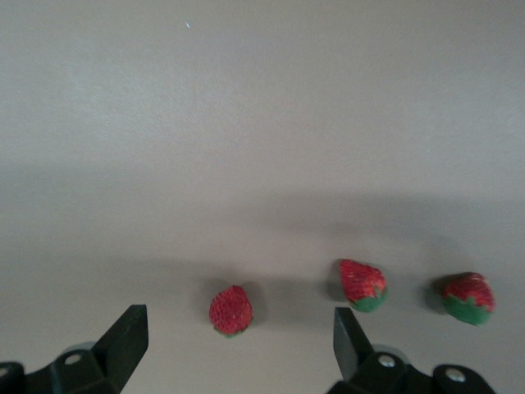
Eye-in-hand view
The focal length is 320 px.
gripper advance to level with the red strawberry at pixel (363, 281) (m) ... 0.05
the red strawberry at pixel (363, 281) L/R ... right
